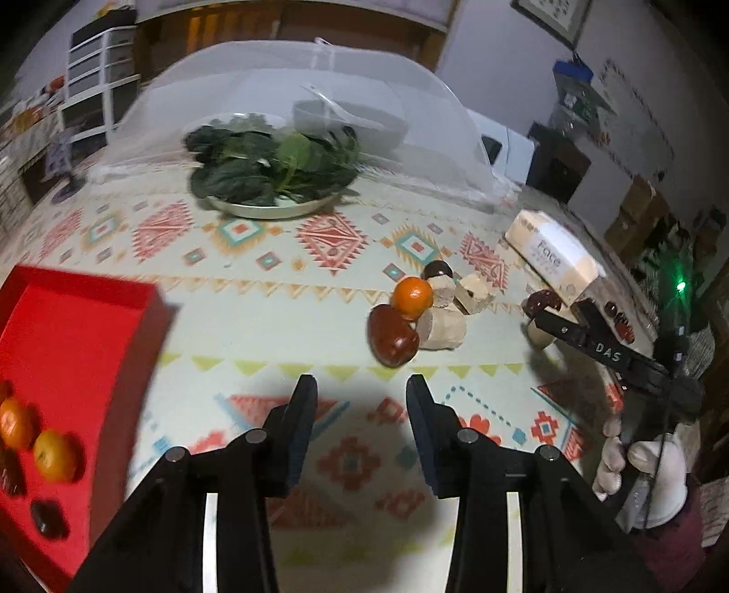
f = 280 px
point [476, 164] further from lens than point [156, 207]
yes
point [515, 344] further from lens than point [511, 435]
yes
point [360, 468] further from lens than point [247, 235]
no
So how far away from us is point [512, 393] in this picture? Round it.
Depth: 8 inches.
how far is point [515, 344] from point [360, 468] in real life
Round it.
Roughly 7 inches in a straight line.
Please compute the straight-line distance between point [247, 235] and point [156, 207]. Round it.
Around 5 inches.
